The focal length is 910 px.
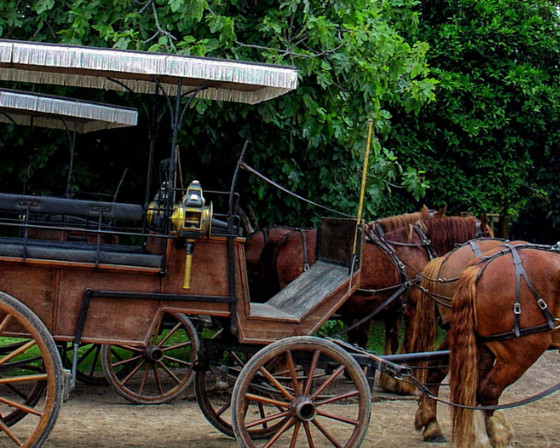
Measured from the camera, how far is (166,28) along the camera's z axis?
28.1 feet

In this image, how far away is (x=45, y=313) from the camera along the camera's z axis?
541cm

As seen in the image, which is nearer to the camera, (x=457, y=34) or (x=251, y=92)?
(x=251, y=92)

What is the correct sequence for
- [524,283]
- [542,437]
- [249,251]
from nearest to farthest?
[524,283]
[542,437]
[249,251]

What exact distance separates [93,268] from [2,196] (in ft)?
2.23

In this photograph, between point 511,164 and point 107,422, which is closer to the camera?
point 107,422

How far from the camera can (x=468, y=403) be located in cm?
631

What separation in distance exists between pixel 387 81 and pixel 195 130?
6.87ft

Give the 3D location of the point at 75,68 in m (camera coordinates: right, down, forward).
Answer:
(-1.32, -1.01, 5.87)

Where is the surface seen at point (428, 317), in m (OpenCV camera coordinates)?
(1.31, 0.83, 8.02)

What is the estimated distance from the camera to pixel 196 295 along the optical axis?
5684 millimetres

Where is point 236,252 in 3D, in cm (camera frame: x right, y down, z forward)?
(-28, 18, 578)

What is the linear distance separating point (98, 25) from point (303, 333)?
405 cm

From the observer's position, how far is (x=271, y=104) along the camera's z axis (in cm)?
903

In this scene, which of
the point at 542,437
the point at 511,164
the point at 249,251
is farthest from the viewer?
the point at 511,164

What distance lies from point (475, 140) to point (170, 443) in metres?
9.62

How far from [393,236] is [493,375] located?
310cm

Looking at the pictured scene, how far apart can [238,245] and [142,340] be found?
33.2 inches

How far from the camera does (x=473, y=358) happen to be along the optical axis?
6321 mm

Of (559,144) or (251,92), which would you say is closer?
(251,92)

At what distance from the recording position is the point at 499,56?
1564cm

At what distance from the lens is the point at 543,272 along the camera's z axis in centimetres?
646

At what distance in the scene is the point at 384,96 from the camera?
10.7 meters
